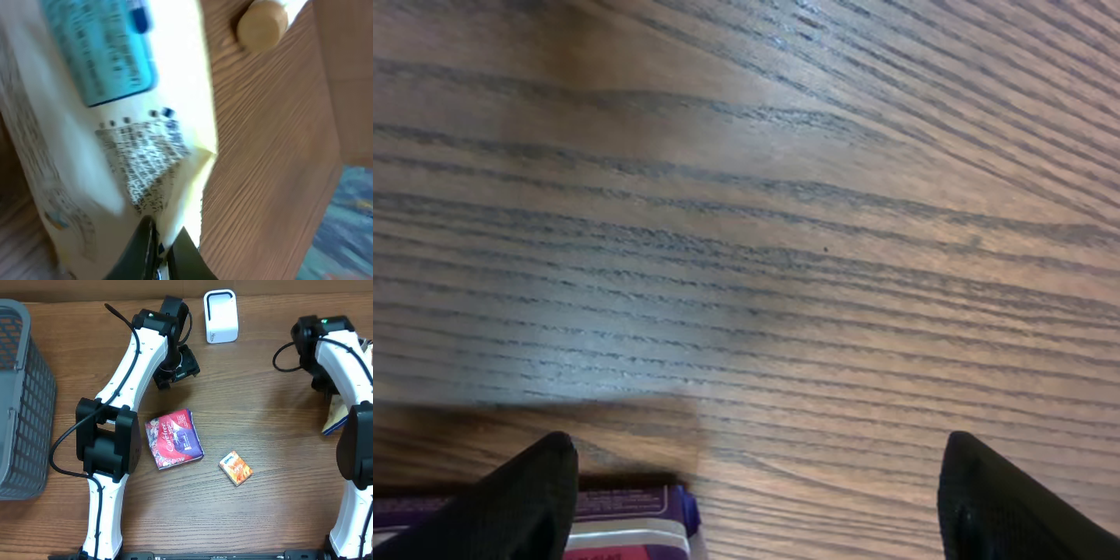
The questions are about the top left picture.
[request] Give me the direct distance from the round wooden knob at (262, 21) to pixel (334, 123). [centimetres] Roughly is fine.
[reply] 38 centimetres
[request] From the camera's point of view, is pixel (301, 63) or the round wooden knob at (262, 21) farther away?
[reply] Pixel (301, 63)
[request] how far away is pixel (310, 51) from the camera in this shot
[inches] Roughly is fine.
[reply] 18 inches
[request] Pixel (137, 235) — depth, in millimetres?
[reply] 76 millimetres
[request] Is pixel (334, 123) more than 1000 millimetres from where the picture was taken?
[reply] Nope
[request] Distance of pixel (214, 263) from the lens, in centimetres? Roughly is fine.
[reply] 30 centimetres
